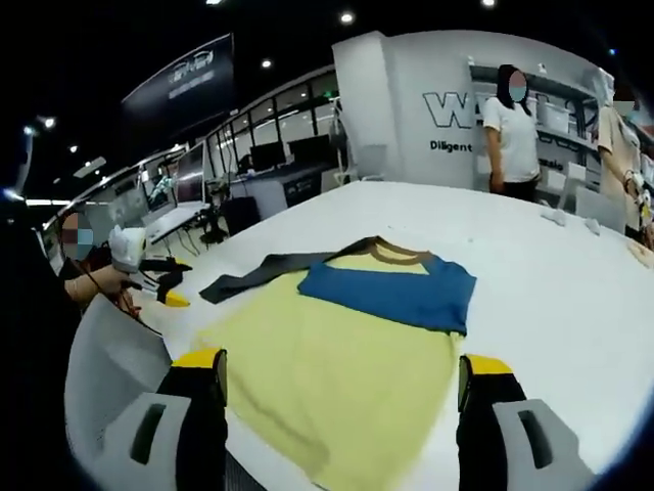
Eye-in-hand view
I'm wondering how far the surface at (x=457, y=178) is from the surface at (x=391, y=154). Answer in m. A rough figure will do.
0.86

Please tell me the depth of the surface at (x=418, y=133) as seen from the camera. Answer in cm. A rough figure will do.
222

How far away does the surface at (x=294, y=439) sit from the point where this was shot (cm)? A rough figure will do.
16

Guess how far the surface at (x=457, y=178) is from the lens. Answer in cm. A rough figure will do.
220

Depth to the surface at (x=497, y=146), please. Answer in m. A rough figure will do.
0.94

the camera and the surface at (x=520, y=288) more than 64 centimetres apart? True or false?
false

